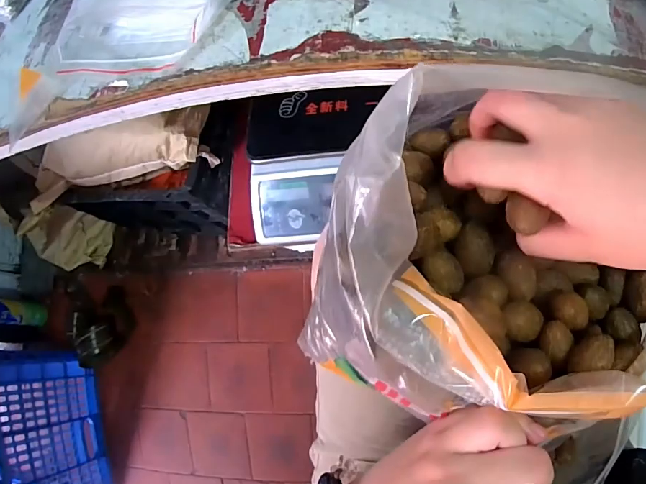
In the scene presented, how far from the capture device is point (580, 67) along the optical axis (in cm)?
20.2

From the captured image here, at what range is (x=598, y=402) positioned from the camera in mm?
157

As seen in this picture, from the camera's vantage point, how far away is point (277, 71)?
235 millimetres

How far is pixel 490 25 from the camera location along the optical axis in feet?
0.71

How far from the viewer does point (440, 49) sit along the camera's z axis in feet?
0.71

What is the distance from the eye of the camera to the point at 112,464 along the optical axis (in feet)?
3.11

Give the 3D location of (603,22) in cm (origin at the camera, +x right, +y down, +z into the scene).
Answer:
(15.5, -14.2, 20.6)

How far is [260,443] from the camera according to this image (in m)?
0.89

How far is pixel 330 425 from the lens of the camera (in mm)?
405

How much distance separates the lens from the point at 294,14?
0.24 meters
